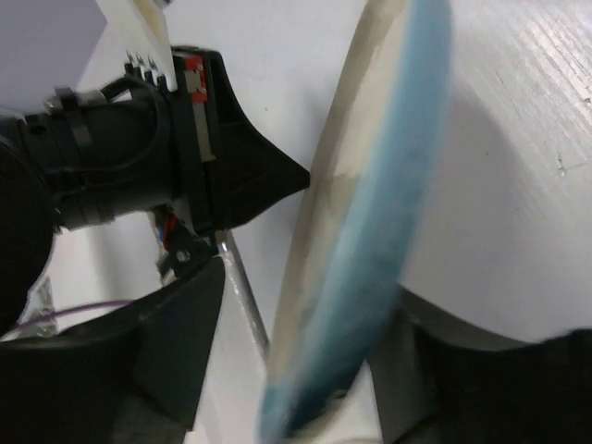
What's the camera-distance offset of pixel (x=460, y=206) beyond pixel (x=403, y=351)?
12.8 centimetres

Any idea how far pixel (x=460, y=206) is from pixel (x=445, y=270)?
3.8 centimetres

Let me know the depth of pixel (x=226, y=52).
34.7 centimetres

Tell me if pixel (x=542, y=142) is farther away than pixel (x=445, y=270).
no

Which has the lower depth value, pixel (x=369, y=425) or pixel (x=543, y=266)?
pixel (x=543, y=266)

What is the direct line distance between pixel (x=226, y=52) and pixel (x=543, y=266)?
31.6 centimetres

How far apart, point to point, are pixel (x=542, y=142) and pixel (x=369, y=425)?
20.2 centimetres

